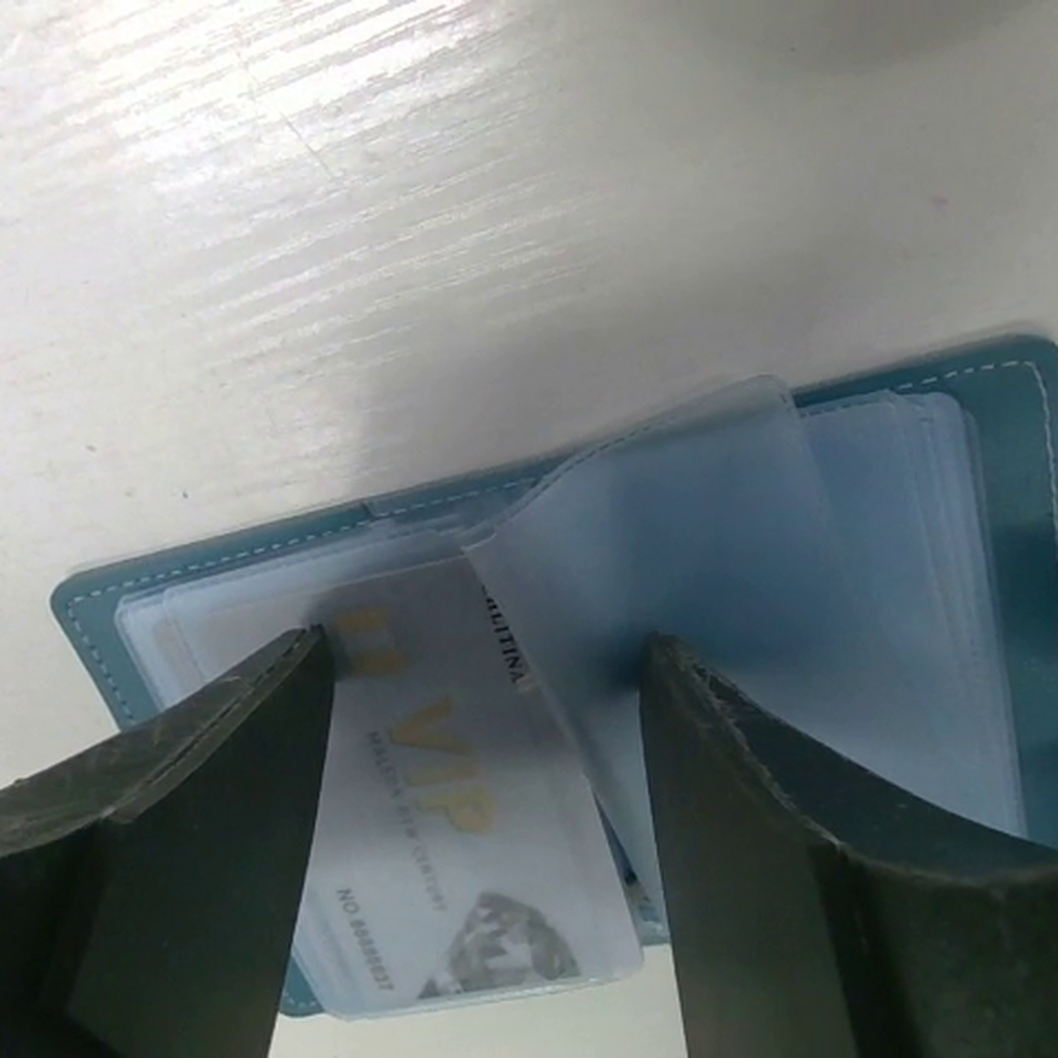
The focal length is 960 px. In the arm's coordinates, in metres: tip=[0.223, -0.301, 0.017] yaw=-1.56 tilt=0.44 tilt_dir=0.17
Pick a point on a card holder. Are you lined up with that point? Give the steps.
Card holder: at (871, 534)
Going straight down, the gripper lands at: (487, 646)
Offset right in the picture ≈ 0.055 m
Offset up in the picture ≈ 0.022 m
Picture right, in the arm's axes = (cos(yaw), sin(yaw)) = (cos(-1.56), sin(-1.56)) = (0.011, -1.000)
Picture up, in the arm's axes = (-sin(yaw), cos(yaw)) = (1.000, 0.011)
Move = offset right * picture right + offset up * picture up = 0.055 * (0.011, -1.000) + 0.022 * (1.000, 0.011) = (0.023, -0.055) m
Goal = tip + move = (0.223, -0.301) + (0.023, -0.055) = (0.246, -0.356) m
Length of the move = sqrt(0.023^2 + (-0.055)^2) = 0.060 m
Lined up (within 0.02 m)? 0.060 >= 0.02, so no
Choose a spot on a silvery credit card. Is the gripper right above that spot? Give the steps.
Silvery credit card: at (461, 887)
Going straight down, the gripper lands at: (487, 646)
Offset right in the picture ≈ -0.005 m
Offset up in the picture ≈ -0.048 m
Picture right, in the arm's axes = (cos(yaw), sin(yaw)) = (cos(-1.56), sin(-1.56)) = (0.011, -1.000)
Picture up, in the arm's axes = (-sin(yaw), cos(yaw)) = (1.000, 0.011)
Move = offset right * picture right + offset up * picture up = -0.005 * (0.011, -1.000) + (-0.048) * (1.000, 0.011) = (-0.048, 0.004) m
Goal = tip + move = (0.223, -0.301) + (-0.048, 0.004) = (0.175, -0.297) m
Length of the move = sqrt((-0.048)^2 + 0.004^2) = 0.048 m
Lined up (within 0.02 m)? 0.048 >= 0.02, so no
